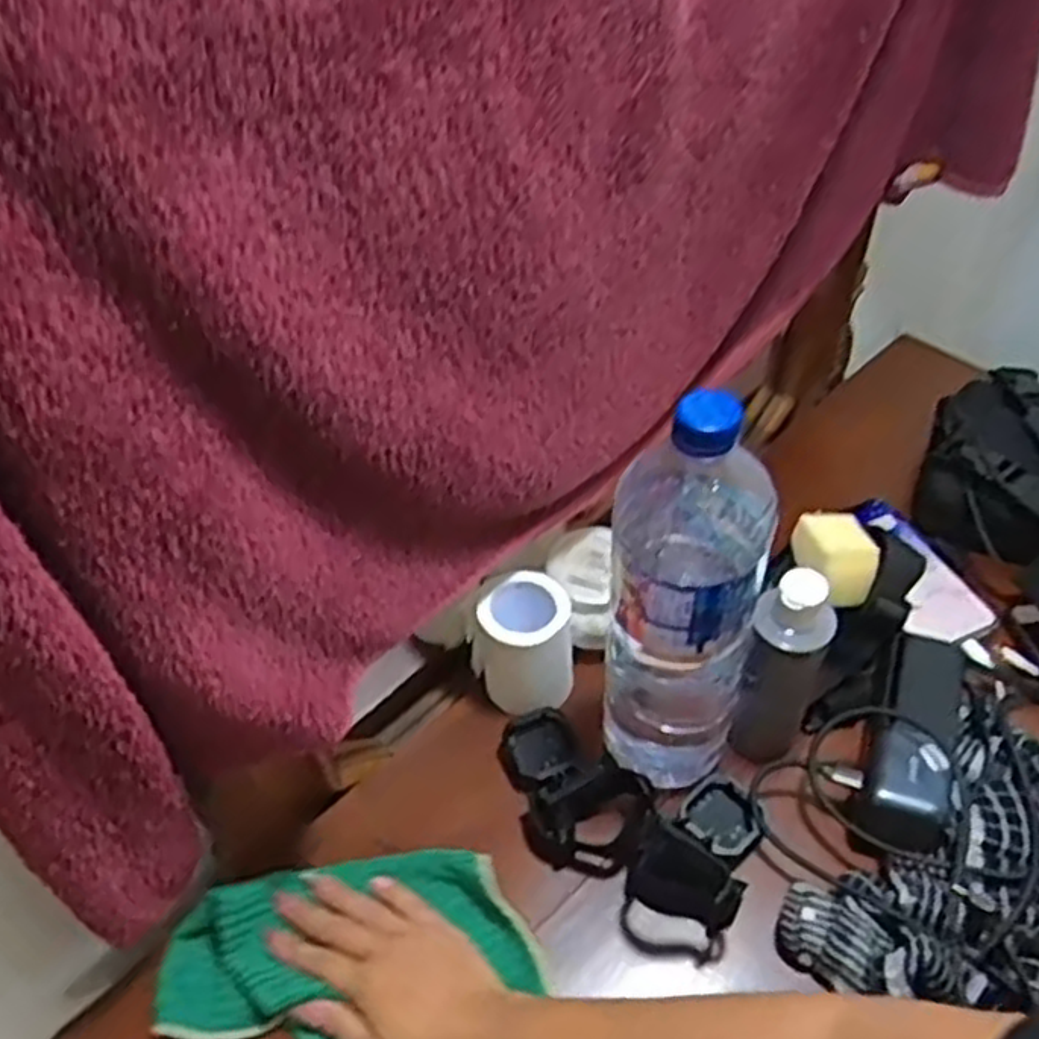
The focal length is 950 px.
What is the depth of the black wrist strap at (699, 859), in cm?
62.5
